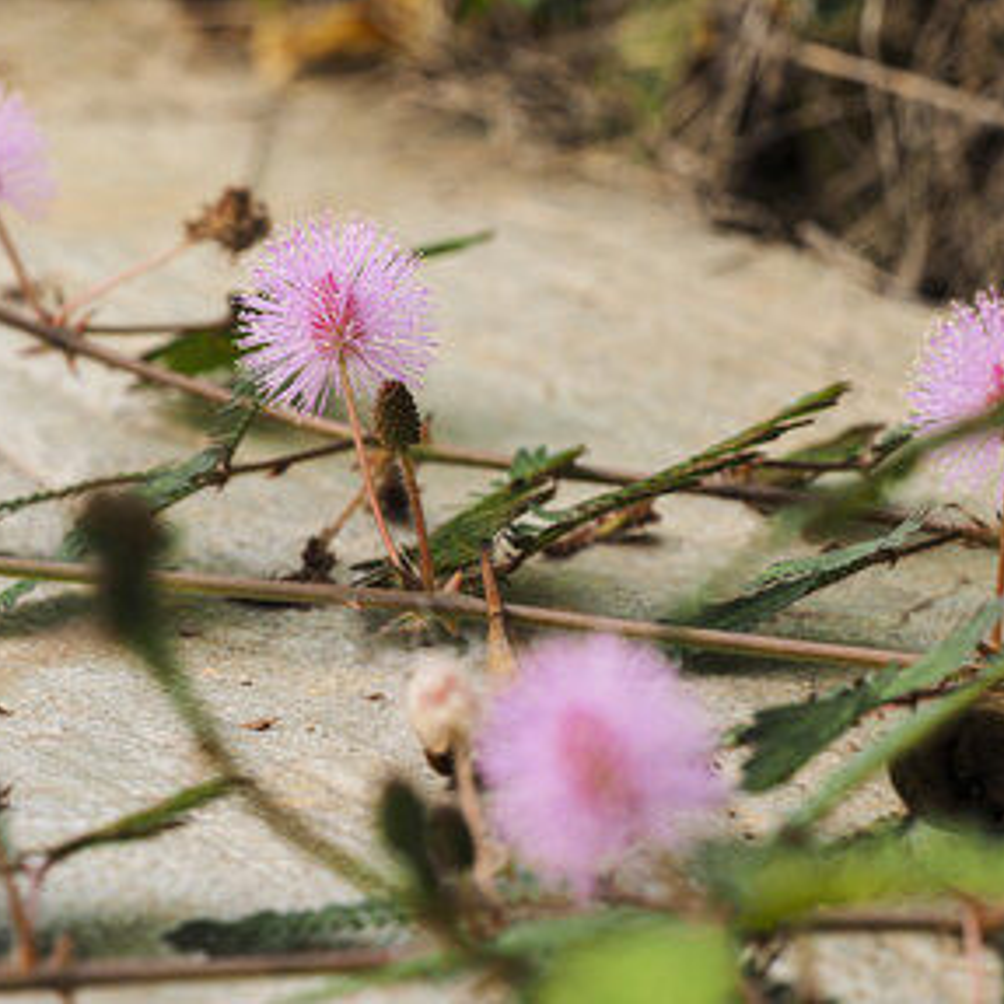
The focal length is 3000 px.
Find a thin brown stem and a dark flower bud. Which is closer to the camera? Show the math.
Thin brown stem: pixel (369, 477), depth: about 26.8 cm
Dark flower bud: pixel (124, 564), depth: about 20.1 cm
Compare the depths: 20.1 < 26.8
Closer: dark flower bud
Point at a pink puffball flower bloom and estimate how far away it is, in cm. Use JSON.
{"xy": [596, 760], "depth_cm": 21.5}
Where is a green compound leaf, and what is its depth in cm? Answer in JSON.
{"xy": [673, 474], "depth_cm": 27.2}
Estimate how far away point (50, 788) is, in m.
0.252
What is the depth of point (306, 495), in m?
0.330
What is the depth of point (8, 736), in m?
0.264
